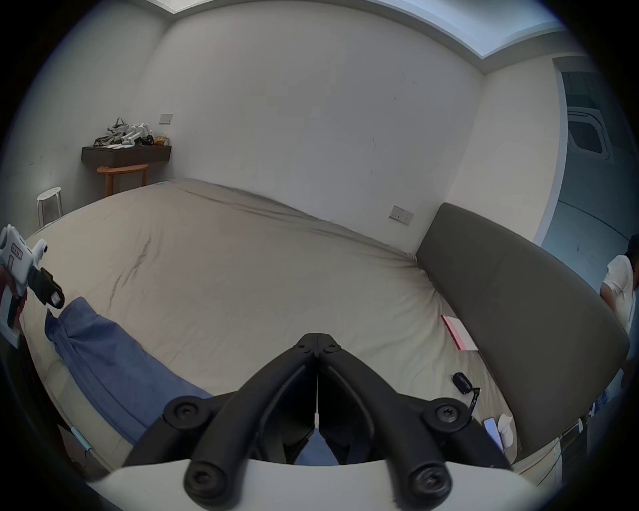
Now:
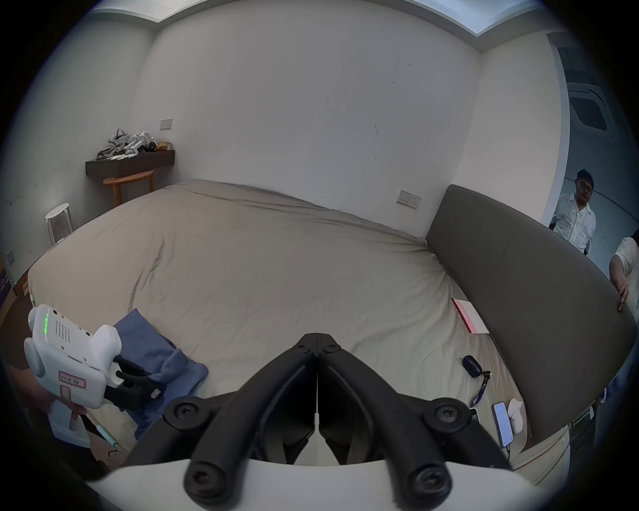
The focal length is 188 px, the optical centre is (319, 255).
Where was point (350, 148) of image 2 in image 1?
[347, 161]
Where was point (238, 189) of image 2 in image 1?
[230, 192]
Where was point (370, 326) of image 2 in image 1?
[360, 341]
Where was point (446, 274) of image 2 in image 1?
[435, 291]
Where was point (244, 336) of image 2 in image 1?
[228, 345]
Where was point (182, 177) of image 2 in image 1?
[176, 174]
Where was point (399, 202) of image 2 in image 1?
[391, 217]
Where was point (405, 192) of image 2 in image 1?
[398, 207]
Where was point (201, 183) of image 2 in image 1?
[194, 182]
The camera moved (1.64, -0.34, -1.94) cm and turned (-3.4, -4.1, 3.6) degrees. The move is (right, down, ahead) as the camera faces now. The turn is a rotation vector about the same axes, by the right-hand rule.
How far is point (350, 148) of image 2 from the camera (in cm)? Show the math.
In image 1: (347, 161)
Lens distortion: too large to triangulate
Estimated depth ≈ 113.8 cm
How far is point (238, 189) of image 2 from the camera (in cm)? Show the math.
In image 1: (230, 192)
Lens distortion: too large to triangulate
Estimated depth ≈ 121.5 cm
